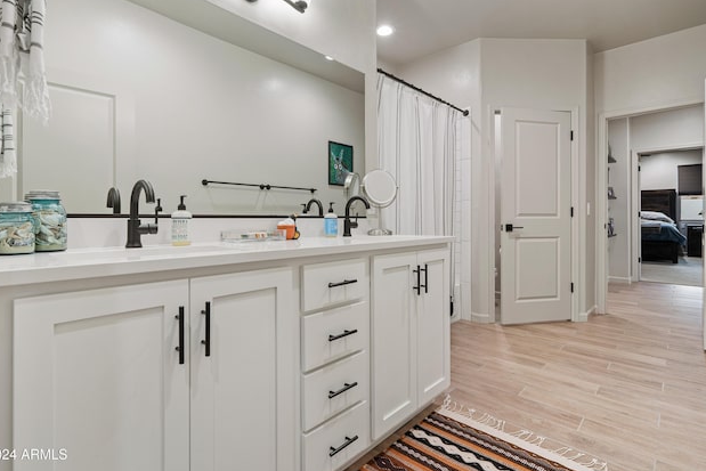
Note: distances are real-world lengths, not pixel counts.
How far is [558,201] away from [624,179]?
9.42 ft

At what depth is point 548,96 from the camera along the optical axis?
3606 mm

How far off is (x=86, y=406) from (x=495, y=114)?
379 cm

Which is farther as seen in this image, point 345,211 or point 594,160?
point 594,160

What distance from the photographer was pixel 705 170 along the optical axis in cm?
286

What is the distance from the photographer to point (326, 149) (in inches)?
81.7

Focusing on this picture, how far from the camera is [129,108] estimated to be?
1.31m

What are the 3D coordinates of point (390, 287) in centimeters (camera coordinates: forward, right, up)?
(157, 16, -22)

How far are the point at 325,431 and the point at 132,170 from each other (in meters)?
1.14

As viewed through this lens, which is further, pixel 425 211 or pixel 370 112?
pixel 425 211

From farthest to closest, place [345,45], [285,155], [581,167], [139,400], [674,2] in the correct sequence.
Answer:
[581,167], [674,2], [345,45], [285,155], [139,400]

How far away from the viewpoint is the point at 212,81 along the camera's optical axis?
60.8 inches

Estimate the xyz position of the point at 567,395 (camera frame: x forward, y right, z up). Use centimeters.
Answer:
(209, 119, -89)

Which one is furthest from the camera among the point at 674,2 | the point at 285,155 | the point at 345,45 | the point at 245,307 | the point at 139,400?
the point at 674,2

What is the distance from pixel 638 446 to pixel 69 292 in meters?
2.14

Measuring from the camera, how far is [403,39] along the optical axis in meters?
3.54

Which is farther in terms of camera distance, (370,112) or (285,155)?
(370,112)

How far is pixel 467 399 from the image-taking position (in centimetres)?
205

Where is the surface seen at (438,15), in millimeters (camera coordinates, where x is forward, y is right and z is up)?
(3129, 714, 1840)

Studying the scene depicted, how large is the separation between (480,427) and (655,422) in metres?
0.84

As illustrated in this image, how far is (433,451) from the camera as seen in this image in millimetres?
1593

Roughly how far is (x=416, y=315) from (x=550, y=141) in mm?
2774

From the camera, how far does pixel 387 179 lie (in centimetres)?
235
